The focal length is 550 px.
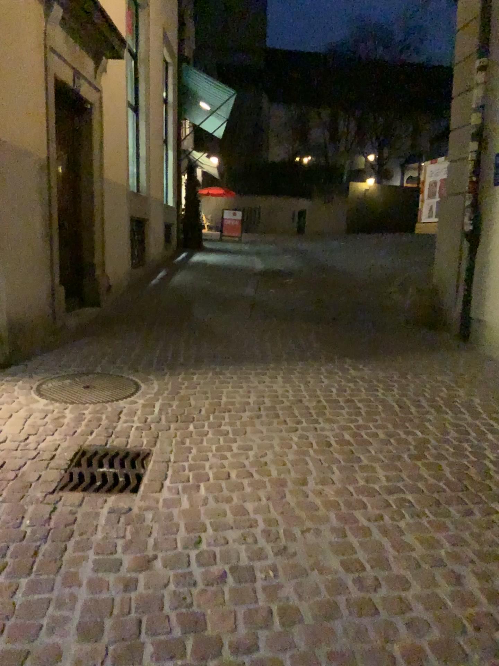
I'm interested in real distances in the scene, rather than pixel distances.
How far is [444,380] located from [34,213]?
11.5ft

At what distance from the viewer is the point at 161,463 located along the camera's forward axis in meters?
2.83

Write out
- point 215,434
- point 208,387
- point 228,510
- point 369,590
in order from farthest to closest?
1. point 208,387
2. point 215,434
3. point 228,510
4. point 369,590

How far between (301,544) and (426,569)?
461 mm

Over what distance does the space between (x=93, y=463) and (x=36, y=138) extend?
2870mm

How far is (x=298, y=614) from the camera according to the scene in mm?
1759

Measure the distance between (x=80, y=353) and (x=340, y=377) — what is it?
214 centimetres

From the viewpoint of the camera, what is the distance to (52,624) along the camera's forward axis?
171 cm

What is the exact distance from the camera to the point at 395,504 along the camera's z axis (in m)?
2.42

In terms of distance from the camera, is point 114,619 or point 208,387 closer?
point 114,619

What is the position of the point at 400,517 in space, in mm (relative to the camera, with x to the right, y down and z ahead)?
(639, 807, 2322)

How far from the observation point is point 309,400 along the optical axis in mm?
3705

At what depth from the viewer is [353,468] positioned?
2762 mm

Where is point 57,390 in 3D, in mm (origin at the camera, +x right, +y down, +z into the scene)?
(-1311, 442, 3781)

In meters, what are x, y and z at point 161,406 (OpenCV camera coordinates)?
(-0.57, 0.52, 3.60)

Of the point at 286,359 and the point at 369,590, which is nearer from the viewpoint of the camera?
the point at 369,590

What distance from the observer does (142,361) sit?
444cm

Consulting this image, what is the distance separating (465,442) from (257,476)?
4.02 feet

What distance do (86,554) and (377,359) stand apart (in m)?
3.12

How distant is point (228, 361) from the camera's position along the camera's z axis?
4465mm

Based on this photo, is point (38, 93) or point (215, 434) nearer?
point (215, 434)

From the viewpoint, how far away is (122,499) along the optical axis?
96.8 inches

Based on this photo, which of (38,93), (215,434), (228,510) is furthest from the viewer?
(38,93)
